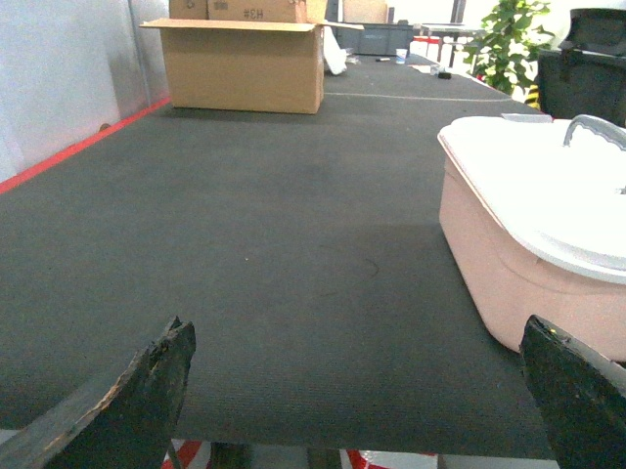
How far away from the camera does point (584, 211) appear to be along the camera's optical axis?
303 millimetres

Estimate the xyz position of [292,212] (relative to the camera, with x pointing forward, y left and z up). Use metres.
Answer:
(0.636, 0.047, 0.050)

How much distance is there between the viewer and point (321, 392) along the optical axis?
1.145 ft

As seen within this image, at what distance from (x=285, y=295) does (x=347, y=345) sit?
0.100 meters

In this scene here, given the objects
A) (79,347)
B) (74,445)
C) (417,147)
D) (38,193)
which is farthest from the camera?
(417,147)

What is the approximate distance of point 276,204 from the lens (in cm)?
65.7

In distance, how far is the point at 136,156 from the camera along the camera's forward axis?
84.0 centimetres

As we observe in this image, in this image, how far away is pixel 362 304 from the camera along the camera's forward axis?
442mm

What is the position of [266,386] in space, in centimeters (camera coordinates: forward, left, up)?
(35.2, 5.0, -12.8)

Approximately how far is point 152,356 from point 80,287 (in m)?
0.448

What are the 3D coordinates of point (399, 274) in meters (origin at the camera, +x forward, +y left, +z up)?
(0.492, -0.096, -0.038)

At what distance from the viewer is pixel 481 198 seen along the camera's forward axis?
13.78 inches

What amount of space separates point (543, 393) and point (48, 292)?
50.9cm

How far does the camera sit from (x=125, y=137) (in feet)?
3.128

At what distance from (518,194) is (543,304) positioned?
0.302 ft

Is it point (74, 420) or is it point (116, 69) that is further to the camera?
point (116, 69)

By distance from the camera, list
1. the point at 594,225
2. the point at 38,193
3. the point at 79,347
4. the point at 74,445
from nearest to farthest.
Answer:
the point at 74,445 < the point at 594,225 < the point at 79,347 < the point at 38,193

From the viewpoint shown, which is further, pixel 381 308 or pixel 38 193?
pixel 38 193

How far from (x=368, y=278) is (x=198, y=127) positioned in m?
0.770

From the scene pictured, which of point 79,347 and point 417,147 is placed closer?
point 79,347

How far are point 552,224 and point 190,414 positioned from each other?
326 millimetres

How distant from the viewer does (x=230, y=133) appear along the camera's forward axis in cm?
100.2

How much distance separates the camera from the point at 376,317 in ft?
1.392
